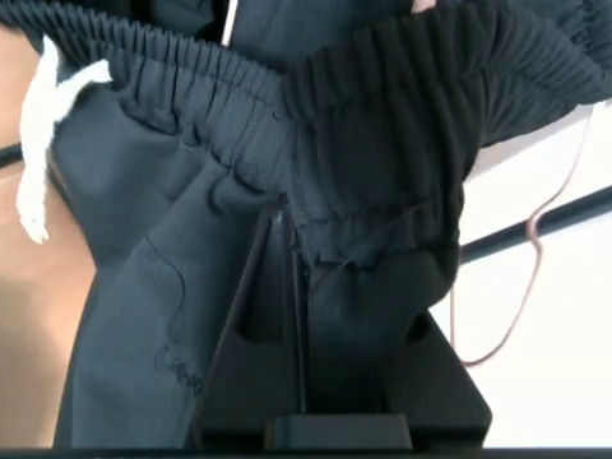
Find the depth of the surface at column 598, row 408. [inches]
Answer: 28.7 in
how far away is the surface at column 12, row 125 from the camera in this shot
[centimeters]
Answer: 103.9 cm
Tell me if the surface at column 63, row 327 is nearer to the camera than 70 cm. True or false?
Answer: false
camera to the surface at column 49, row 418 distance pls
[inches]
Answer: 34.6 in
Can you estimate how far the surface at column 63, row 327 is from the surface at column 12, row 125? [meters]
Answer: 0.551 m
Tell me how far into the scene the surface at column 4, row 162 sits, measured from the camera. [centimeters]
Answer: 99.6 cm
